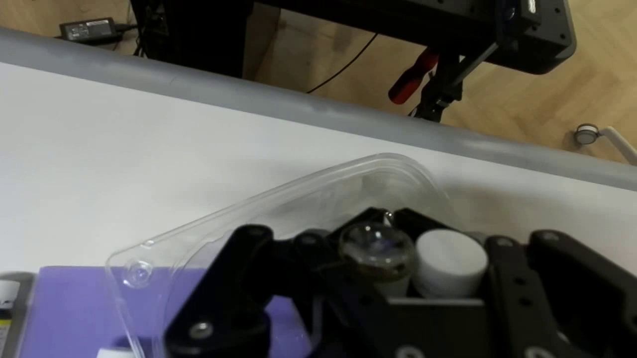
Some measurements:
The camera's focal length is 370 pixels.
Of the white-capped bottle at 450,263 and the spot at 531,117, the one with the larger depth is the spot at 531,117.
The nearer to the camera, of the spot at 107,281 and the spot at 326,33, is the spot at 107,281.
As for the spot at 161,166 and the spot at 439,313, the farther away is the spot at 161,166.
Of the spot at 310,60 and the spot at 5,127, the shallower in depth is the spot at 5,127.
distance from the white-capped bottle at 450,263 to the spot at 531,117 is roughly 146 cm
